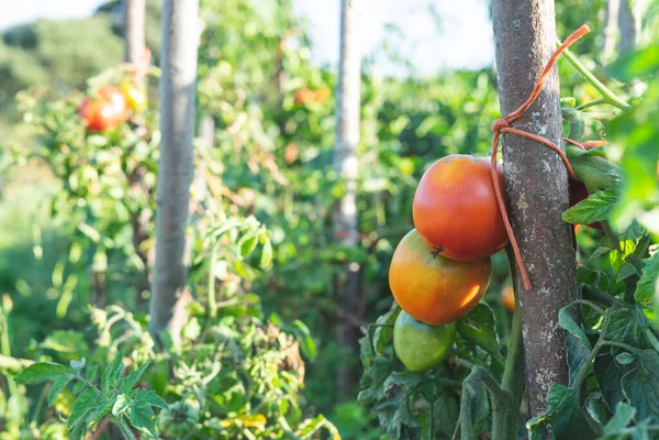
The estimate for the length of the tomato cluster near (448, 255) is 6.2 inches.
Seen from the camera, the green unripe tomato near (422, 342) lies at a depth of 30.9 inches.
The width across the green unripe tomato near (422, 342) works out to 1.7 inches.
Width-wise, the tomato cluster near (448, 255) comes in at 3.4 inches.
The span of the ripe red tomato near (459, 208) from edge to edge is 2.8 inches.
